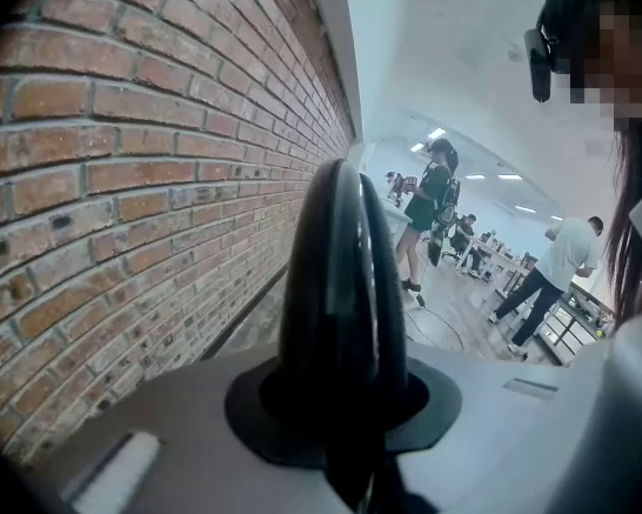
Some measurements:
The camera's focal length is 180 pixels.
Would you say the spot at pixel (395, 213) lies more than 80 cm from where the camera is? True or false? True
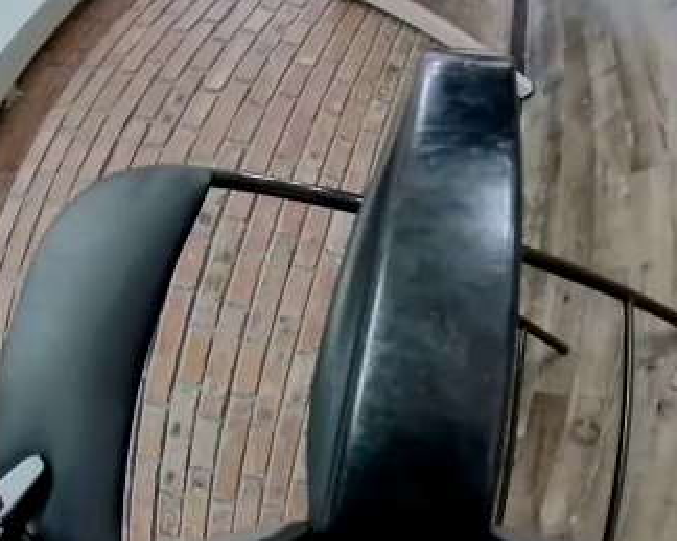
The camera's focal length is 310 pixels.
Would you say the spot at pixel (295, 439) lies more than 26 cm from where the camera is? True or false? True
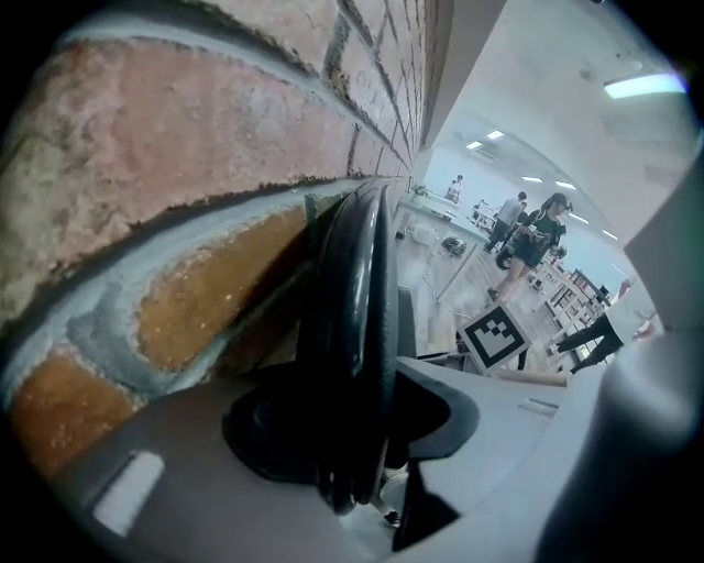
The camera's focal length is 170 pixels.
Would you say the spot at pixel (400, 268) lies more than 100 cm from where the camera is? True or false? True
